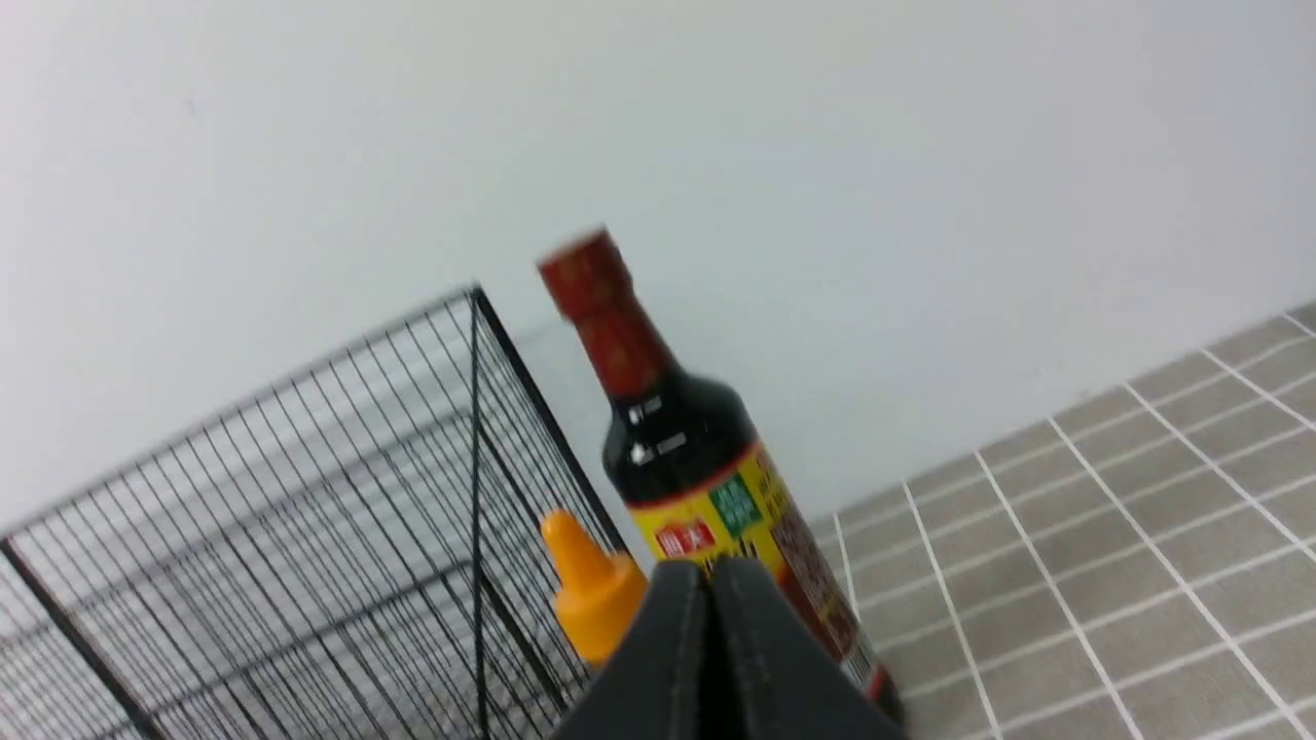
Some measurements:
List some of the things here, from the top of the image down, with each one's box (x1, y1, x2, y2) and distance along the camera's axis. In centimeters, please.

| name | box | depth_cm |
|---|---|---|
| dark sauce bottle | [540, 230, 899, 717] | 35.8 |
| black wire rack | [0, 287, 623, 740] | 64.1 |
| orange plastic bottle | [541, 510, 648, 668] | 30.0 |

